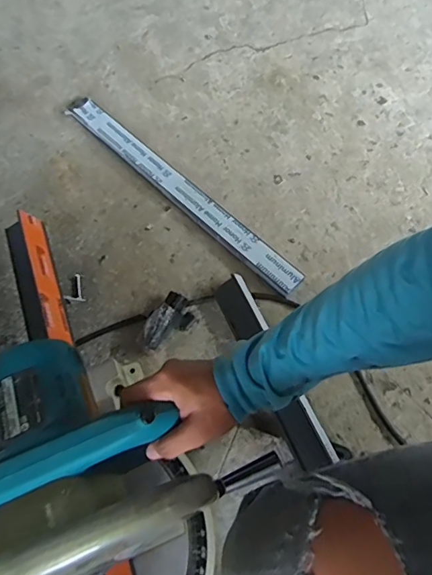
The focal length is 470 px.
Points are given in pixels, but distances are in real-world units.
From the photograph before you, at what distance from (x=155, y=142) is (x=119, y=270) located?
1.011 ft

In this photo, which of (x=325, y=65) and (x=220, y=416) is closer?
(x=220, y=416)

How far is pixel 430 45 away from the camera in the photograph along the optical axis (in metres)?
1.107

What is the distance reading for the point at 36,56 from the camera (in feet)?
3.728

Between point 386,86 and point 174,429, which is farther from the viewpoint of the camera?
point 386,86

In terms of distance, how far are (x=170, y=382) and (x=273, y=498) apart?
149 mm

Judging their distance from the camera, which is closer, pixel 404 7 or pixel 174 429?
pixel 174 429

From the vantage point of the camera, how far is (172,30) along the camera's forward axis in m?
1.171

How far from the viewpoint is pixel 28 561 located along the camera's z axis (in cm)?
40.2

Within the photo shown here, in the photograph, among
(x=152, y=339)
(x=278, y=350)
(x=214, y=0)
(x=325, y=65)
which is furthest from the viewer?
(x=214, y=0)

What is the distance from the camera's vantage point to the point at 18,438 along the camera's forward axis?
1.575 feet

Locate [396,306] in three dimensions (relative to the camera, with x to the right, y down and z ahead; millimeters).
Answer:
(133, 13, 337)

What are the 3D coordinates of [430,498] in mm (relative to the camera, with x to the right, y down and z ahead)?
(148, 145, 325)

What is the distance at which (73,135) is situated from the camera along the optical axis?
1.027 metres

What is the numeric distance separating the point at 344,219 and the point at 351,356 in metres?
0.589

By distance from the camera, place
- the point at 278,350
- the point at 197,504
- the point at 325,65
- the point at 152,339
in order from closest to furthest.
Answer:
the point at 278,350, the point at 197,504, the point at 152,339, the point at 325,65

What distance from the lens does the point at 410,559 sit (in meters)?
0.297

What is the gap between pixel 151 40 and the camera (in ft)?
3.787

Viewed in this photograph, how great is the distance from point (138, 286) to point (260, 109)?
50.0 cm

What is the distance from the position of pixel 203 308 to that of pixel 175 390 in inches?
16.08

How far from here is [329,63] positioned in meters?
1.091

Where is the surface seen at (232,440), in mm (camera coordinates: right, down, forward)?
(28, 239, 755)

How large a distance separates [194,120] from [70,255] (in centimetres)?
41.1
